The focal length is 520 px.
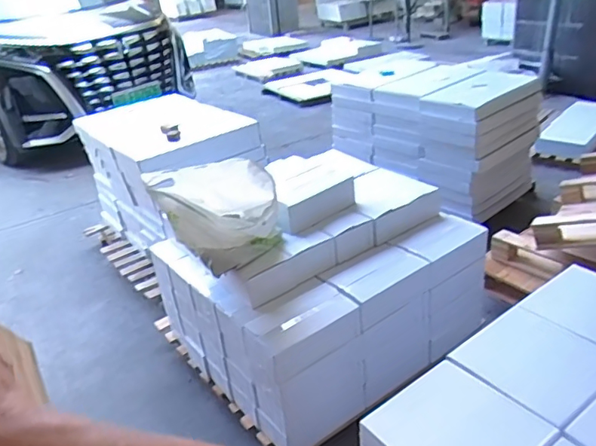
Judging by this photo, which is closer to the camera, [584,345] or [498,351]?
[584,345]

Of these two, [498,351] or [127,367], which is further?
[127,367]

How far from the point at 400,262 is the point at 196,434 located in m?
0.94

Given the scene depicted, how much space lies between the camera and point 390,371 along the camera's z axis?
6.051ft

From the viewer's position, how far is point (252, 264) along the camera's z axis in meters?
1.67

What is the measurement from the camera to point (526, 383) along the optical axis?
71.59 inches

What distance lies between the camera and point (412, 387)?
1.58 meters

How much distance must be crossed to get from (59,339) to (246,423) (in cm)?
119.6

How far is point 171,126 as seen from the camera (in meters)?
2.82

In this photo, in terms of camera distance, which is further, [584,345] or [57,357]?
[57,357]

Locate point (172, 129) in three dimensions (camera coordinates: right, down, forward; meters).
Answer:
(-0.670, -0.497, 2.785)

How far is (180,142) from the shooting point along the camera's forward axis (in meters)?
2.60

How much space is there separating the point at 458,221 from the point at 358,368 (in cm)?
73.6

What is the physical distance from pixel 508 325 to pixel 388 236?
0.53m

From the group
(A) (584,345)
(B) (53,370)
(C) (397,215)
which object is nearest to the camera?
(A) (584,345)

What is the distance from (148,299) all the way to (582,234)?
2037 mm

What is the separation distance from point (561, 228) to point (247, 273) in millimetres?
1381

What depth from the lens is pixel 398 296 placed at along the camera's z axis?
1.82 meters

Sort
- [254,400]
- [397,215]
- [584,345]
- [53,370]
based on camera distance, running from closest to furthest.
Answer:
[584,345] → [254,400] → [397,215] → [53,370]

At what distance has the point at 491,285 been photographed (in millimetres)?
2325

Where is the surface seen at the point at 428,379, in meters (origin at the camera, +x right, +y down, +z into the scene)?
(0.385, 0.460, 1.535)

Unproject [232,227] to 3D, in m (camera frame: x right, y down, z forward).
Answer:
(-0.192, 0.014, 1.533)

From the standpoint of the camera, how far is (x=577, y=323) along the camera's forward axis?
156.2cm
